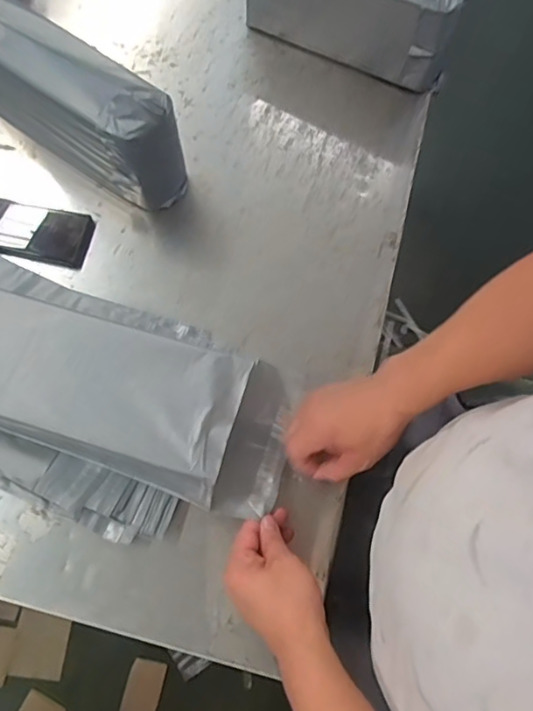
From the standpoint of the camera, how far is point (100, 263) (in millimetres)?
716

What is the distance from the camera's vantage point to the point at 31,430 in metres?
0.546

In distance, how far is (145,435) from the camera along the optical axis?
535 millimetres

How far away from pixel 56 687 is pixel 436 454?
49.84 inches

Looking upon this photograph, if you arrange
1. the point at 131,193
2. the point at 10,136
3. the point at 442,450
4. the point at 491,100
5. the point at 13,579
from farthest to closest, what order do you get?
the point at 491,100 → the point at 10,136 → the point at 131,193 → the point at 13,579 → the point at 442,450

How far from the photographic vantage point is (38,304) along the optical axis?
1.892 feet

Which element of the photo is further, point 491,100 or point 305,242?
point 491,100

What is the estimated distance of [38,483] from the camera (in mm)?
586

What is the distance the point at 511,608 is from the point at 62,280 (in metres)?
0.633

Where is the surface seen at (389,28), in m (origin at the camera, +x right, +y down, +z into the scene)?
(0.167, -0.444, 0.748)

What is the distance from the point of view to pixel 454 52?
1614mm

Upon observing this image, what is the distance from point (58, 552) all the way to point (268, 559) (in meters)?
0.257

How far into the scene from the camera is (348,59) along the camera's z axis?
823mm

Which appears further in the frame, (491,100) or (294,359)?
(491,100)

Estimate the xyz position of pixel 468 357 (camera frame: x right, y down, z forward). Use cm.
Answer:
(17.9, 0.2, 48.0)

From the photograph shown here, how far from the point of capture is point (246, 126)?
80.1cm

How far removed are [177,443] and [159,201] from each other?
35.4 cm

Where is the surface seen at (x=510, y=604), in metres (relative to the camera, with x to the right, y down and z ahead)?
(0.121, 0.124, 0.266)

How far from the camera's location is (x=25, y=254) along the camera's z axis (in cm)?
71.6

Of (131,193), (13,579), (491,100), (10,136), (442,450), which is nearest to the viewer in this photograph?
(442,450)

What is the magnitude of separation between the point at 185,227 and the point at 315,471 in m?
0.388

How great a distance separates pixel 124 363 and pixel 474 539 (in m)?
0.378
